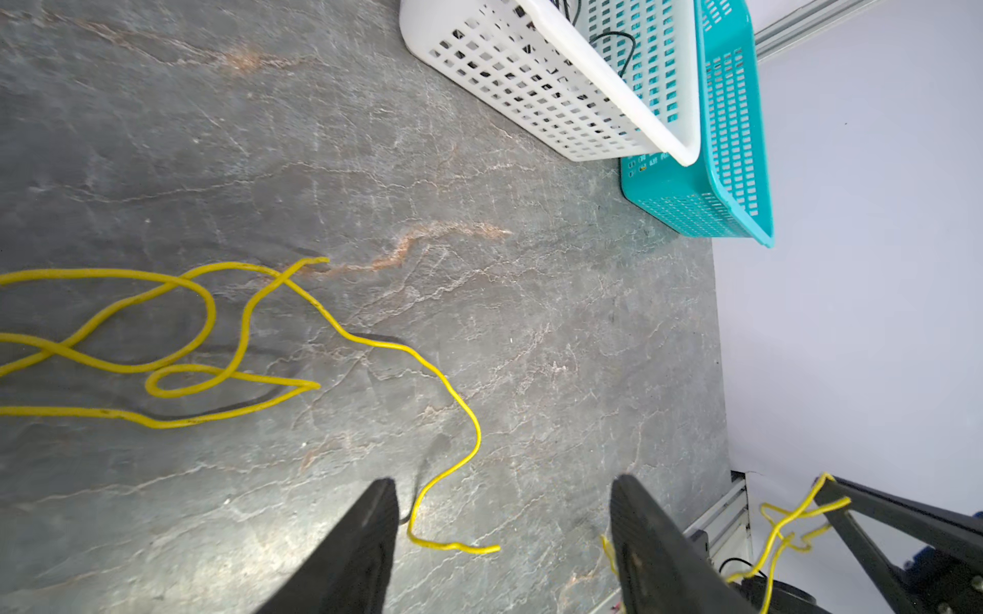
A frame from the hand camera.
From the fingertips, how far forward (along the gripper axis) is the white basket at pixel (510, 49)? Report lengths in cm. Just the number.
18.0
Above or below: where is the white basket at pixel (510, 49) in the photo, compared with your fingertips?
above
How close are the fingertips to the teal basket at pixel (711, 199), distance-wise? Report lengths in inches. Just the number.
14.3
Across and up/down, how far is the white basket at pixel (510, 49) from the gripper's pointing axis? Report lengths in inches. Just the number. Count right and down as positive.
[0.4, -4.7]
